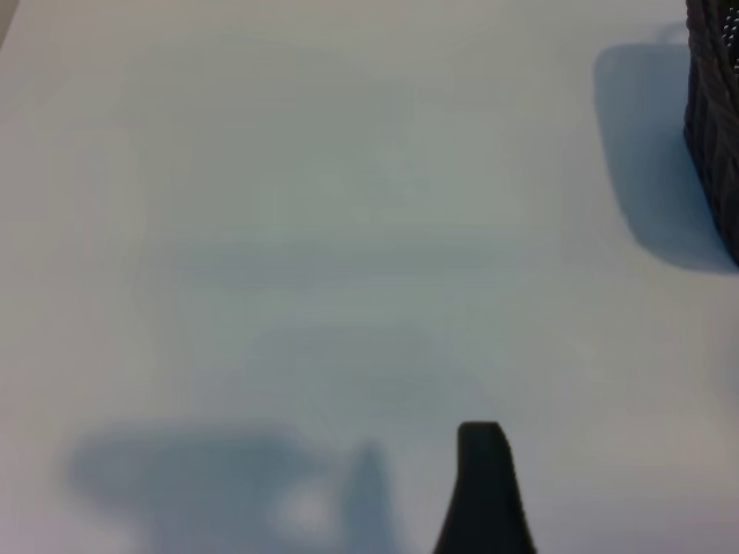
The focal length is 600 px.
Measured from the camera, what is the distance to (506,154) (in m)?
0.336

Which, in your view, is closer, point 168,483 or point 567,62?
point 168,483

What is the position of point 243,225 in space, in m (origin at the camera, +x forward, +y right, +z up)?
(0.311, -0.070, 0.019)

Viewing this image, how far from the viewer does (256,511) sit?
0.795 ft

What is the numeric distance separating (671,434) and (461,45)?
25.5 cm

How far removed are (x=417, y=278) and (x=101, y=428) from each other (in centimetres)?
15.7

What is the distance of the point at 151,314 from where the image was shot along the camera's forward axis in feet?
0.936

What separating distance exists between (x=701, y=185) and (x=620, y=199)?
0.149ft

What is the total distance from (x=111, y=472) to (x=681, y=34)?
0.413 m

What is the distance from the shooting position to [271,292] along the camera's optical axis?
0.291 meters

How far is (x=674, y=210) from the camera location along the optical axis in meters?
0.319

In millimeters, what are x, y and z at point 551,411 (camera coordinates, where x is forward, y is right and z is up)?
(263, 77, -66)

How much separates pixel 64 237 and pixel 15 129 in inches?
3.38

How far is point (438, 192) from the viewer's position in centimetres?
32.2

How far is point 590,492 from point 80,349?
0.233 metres

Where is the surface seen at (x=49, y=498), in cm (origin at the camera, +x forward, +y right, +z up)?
(24.4, -13.3, -9.6)

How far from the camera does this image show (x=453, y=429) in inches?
10.17

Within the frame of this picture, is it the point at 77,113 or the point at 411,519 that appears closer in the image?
the point at 411,519

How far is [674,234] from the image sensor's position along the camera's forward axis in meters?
0.311

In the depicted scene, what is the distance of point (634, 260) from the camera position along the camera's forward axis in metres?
0.302
